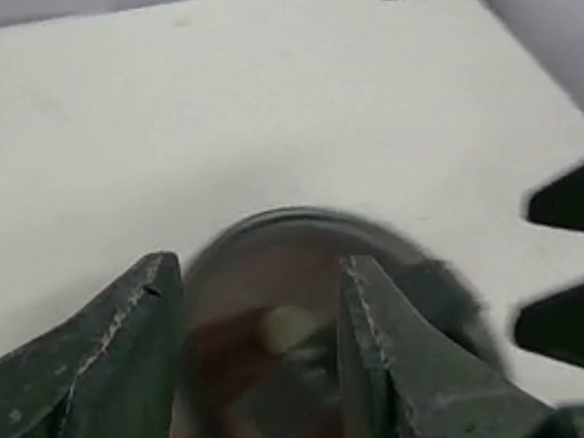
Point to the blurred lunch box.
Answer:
(261, 410)

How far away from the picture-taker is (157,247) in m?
0.508

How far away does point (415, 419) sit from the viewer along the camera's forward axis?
0.254ft

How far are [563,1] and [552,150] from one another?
0.575 ft

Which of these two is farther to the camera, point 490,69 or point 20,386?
point 490,69

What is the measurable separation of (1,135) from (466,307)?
0.303 meters

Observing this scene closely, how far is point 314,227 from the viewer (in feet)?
1.206

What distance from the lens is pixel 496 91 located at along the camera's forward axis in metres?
0.731

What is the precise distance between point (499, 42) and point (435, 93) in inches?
4.88

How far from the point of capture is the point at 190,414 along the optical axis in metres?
0.305

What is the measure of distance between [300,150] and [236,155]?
50 mm

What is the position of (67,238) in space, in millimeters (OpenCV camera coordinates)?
(-126, 11, 487)

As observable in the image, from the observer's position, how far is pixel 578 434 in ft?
0.113

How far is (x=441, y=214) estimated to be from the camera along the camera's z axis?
2.024 feet

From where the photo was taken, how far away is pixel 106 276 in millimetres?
483

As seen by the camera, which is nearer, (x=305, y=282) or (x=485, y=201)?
(x=305, y=282)

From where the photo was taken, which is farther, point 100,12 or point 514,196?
point 514,196

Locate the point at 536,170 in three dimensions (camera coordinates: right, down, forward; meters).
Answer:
(0.195, -0.039, 0.688)
